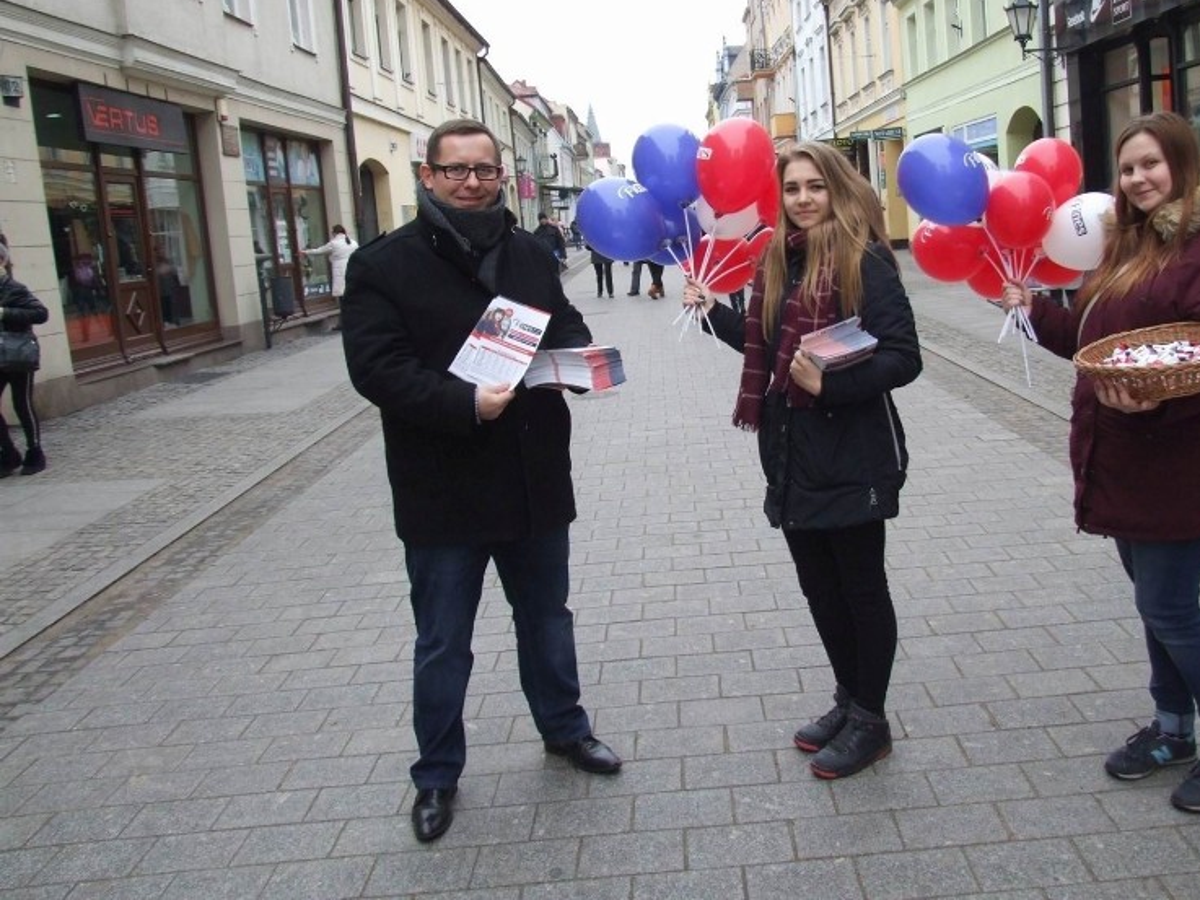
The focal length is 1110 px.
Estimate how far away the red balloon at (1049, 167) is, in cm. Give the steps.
Endpoints: (1025, 147), (1078, 191)
True size ≈ 25.0 cm
Apparent size = √((1078 - 1025)² + (191 - 147)²) = 69 px
Distance = focal length · true size / apparent size = 1110 · 25.0 / 69 = 402.2 cm
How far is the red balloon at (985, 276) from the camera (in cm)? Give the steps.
Endpoints: (990, 250), (990, 301)
True size ≈ 18.4 cm
Apparent size = 301 - 250 = 51 px
Distance = focal length · true size / apparent size = 1110 · 18.4 / 51 = 400.5 cm
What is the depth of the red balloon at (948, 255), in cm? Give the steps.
Endpoints: (910, 248), (986, 248)
True size ≈ 27.6 cm
Apparent size = 986 - 910 = 76 px
Distance = focal length · true size / apparent size = 1110 · 27.6 / 76 = 403.1 cm
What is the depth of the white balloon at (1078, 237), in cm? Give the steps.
Endpoints: (1089, 192), (1072, 270)
True size ≈ 27.1 cm
Apparent size = √((1089 - 1072)² + (270 - 192)²) = 80 px
Distance = focal length · true size / apparent size = 1110 · 27.1 / 80 = 376.0 cm
